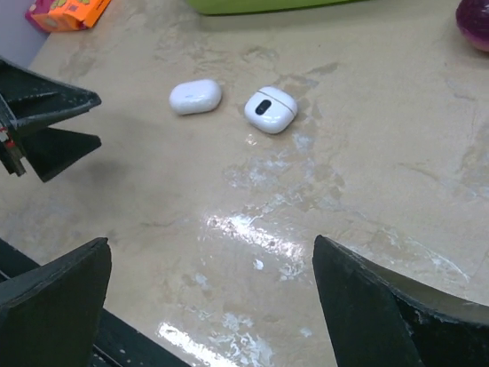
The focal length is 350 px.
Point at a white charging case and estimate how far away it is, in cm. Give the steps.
Location: (271, 109)
Edge pixels: (259, 128), (283, 91)
Size in the image = √((283 - 259)² + (128 - 91)²) = 44 px
Actual size ≈ 4.4 cm
Distance = focal length × actual size / size in the image = 350 × 4.4 / 44 = 35.0 cm
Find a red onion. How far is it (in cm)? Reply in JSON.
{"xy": [474, 11], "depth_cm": 28.4}
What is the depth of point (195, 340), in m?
0.319
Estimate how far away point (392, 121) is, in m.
0.320
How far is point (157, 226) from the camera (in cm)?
38.6
